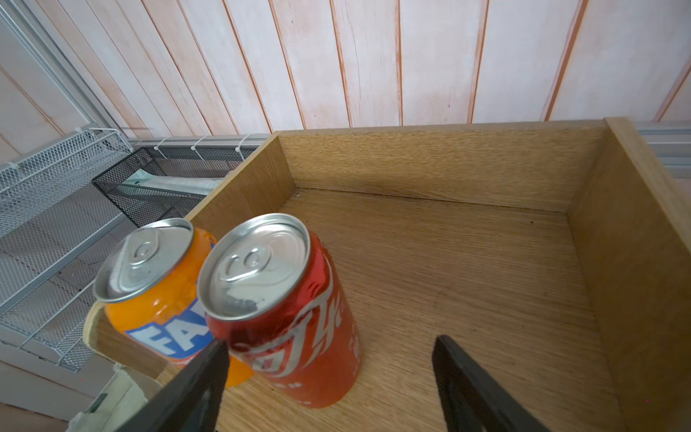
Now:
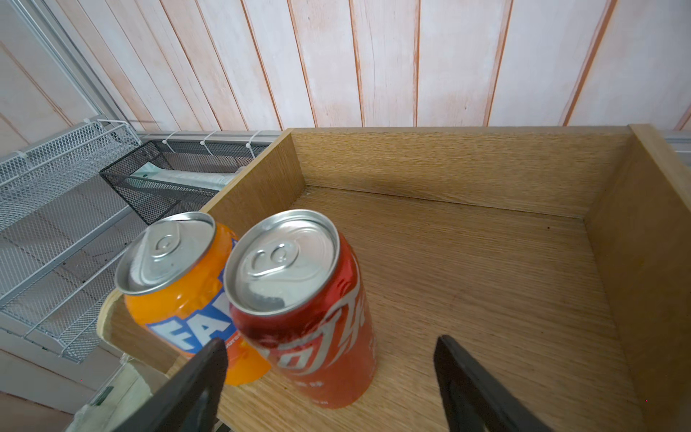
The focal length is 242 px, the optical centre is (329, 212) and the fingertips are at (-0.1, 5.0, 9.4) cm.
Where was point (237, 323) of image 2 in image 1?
[211, 328]
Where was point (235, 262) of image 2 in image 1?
[210, 268]
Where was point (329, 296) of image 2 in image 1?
[299, 299]
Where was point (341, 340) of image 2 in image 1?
[314, 341]
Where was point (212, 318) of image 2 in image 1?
[191, 323]
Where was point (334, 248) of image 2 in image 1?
[306, 251]
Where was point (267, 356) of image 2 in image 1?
[243, 360]
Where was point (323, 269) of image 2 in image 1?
[294, 272]
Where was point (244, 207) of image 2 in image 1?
[232, 211]
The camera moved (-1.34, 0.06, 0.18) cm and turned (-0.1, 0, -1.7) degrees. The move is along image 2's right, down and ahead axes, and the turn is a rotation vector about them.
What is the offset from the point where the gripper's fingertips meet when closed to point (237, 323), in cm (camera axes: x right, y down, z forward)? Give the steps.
Match in image 1: (211, 328)
Lens distortion: small
With the camera's turn undone = (211, 328) rotated by (0.1, 0, 1.7) degrees = (208, 324)
Disparity in x = 208 - 237 = -29 px
Pixels from centre = 208 - 329 = -121 px
Depth = (focal length × move right - pixels from centre × move ahead) / disparity = (242 × (-1.34) - (-121) × 0.18) / (-29) = (-324.28 - (-21.78)) / (-29) = -302.5 / (-29) = 10.4 cm
Right of the camera ≈ -3.9 cm
Down from the camera ≈ 4.5 cm
Offset = (right, down, depth) - fingertips = (-3.9, 4.5, 10.4) - (-0.1, 5.0, 9.4) = (-3.8, -0.5, 1.0) cm
Between the fingers? maybe
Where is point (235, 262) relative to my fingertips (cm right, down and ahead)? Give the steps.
Match in image 1: (210, 268)
Lens distortion: small
With the camera's turn undone = (210, 268) rotated by (0.1, 0, 1.7) degrees = (208, 264)
Disparity in x = 208 - 235 = -27 px
Pixels from centre = 208 - 329 = -121 px
Depth = (focal length × move right - pixels from centre × move ahead) / disparity = (242 × (-1.34) - (-121) × 0.18) / (-27) = (-324.28 - (-21.78)) / (-27) = -302.5 / (-27) = 11.2 cm
Right of the camera = (x - centre x) × depth / focal length = (235 - 329) × 11.2 / 242 = -4.4 cm
Down from the camera = (y - centre y) × depth / focal length = (262 - 212) × 11.2 / 242 = 2.3 cm
Offset = (right, down, depth) - fingertips = (-4.4, 2.3, 11.2) - (-0.1, 5.0, 9.4) = (-4.3, -2.7, 1.8) cm
Between the fingers? no
